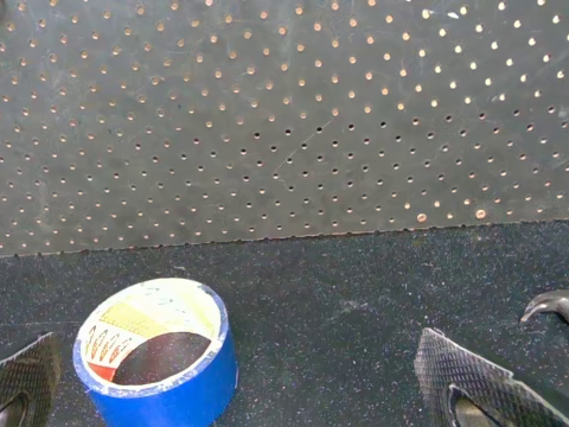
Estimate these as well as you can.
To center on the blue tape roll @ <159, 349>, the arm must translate left.
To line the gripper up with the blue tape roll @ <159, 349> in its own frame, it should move 5.9 cm to the left and 14.0 cm down.
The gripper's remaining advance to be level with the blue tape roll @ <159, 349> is 12.5 cm.
